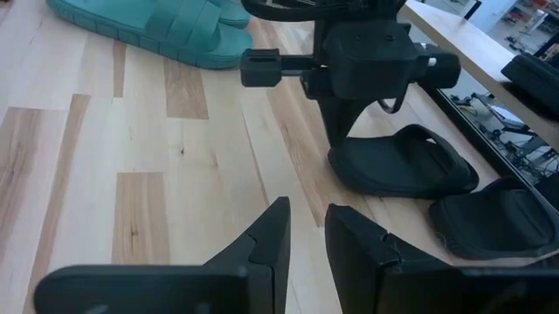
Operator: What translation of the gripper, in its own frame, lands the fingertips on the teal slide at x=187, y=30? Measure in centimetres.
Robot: Left: 12.8cm, then up: 8.2cm, then forward: 29.1cm.
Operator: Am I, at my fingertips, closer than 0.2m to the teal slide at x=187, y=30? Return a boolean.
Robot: False
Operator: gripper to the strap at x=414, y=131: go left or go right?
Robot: Right.
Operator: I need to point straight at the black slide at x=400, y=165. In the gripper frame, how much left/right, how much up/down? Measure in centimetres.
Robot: Right: 14.5cm, then down: 8.2cm.
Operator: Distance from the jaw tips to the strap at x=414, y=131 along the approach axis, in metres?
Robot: 0.300m.
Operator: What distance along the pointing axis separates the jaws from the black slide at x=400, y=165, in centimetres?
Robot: 24.6cm.
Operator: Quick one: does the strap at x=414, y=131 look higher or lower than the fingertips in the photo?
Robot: Higher.
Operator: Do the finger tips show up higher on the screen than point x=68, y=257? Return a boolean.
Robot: True.
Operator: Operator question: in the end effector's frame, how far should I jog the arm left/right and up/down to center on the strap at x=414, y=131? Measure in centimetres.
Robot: Right: 18.2cm, then down: 5.1cm.
